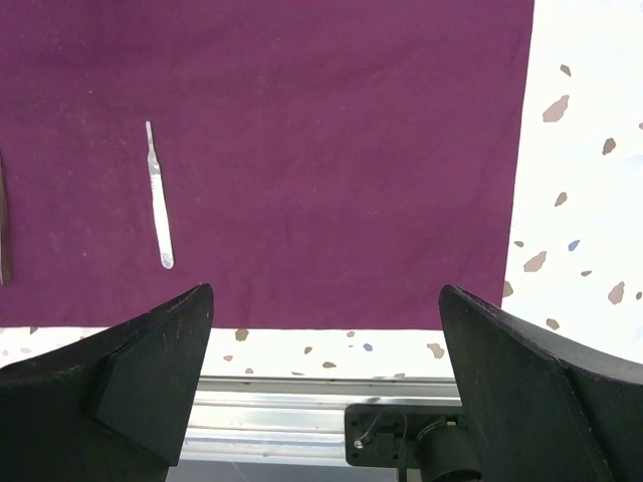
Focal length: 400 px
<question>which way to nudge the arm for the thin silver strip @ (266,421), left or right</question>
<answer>left</answer>
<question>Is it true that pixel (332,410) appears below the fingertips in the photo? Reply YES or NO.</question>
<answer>YES</answer>
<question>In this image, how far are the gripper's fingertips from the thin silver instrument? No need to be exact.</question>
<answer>24 cm</answer>
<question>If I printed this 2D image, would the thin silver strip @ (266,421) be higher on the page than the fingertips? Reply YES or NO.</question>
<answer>NO</answer>
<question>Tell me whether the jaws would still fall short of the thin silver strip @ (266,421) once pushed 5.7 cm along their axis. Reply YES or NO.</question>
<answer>NO</answer>
